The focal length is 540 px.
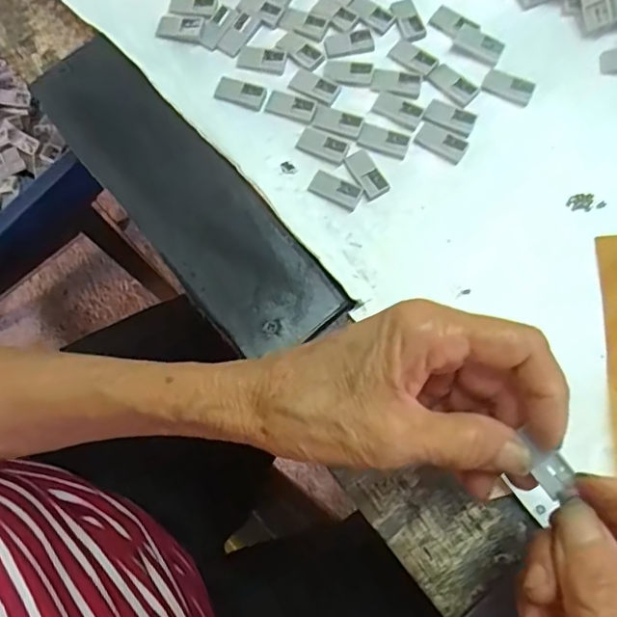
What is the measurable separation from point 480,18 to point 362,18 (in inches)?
2.77

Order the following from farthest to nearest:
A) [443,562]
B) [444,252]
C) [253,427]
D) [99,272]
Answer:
[99,272]
[444,252]
[443,562]
[253,427]

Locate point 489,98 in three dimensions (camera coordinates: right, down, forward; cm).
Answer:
(10.2, -11.9, 30.7)

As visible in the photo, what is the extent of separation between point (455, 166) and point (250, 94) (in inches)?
4.83

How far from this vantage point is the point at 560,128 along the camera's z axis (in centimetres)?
30.2

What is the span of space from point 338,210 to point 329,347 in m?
0.118

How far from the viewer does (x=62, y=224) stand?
49.2 centimetres

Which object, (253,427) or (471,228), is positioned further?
(471,228)

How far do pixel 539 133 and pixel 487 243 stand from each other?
74 mm

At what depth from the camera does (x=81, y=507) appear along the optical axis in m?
0.292

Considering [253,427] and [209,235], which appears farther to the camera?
[209,235]

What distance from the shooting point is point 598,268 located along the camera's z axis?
276 mm

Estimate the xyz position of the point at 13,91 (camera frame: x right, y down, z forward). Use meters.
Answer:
(-0.264, -0.195, 0.487)

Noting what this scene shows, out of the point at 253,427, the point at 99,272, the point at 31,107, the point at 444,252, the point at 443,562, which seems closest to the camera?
the point at 253,427

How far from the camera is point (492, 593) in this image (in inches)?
9.58

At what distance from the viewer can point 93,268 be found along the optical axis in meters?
1.018

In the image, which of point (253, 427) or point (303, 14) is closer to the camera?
point (253, 427)

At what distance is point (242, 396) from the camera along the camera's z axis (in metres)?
0.200

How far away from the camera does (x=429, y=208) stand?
0.291m

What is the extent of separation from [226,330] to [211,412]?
73 mm

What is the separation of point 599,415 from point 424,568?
108 millimetres

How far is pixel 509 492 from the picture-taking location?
0.834ft

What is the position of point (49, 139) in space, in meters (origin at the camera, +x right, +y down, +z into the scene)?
(-0.224, -0.146, 0.470)
